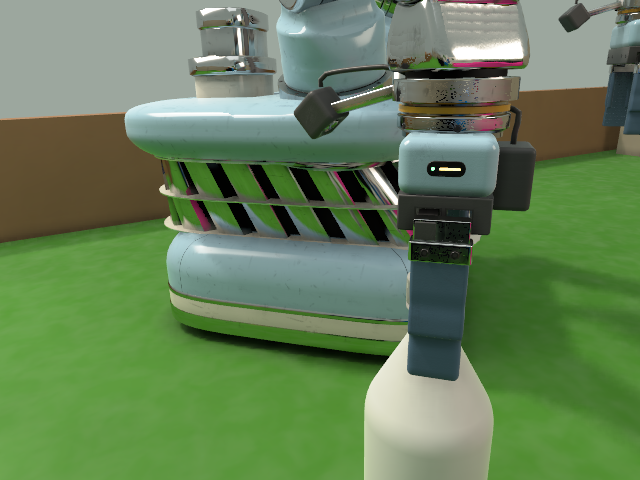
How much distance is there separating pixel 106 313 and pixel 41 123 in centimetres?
67.3

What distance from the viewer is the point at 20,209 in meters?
1.274

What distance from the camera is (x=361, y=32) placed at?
56.6 centimetres

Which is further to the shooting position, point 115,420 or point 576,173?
point 576,173

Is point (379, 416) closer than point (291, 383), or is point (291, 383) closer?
point (379, 416)

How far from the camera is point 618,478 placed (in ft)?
1.608

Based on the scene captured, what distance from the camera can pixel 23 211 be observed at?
127.9 centimetres

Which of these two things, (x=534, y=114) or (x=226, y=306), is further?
(x=534, y=114)

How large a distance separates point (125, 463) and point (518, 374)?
0.520m

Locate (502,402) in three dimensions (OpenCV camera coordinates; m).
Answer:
(0.236, 0.210, 0.607)

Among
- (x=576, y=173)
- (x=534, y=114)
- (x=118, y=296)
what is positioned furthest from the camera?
(x=534, y=114)

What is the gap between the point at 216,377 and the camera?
67.4 centimetres

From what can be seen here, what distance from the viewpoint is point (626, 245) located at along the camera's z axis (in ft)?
3.725

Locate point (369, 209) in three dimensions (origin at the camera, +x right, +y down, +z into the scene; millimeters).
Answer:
(69, -43, 657)

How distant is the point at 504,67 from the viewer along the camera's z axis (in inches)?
9.62

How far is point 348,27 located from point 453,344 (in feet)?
1.437

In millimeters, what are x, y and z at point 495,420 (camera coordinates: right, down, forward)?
(215, 222, 576)

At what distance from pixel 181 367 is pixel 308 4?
0.525 metres

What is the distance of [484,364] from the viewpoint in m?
0.687

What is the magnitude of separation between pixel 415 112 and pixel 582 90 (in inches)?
94.61

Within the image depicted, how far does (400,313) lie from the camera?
0.656m

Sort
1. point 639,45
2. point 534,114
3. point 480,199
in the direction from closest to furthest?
point 480,199, point 639,45, point 534,114

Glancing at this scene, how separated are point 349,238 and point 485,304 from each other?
13.18 inches
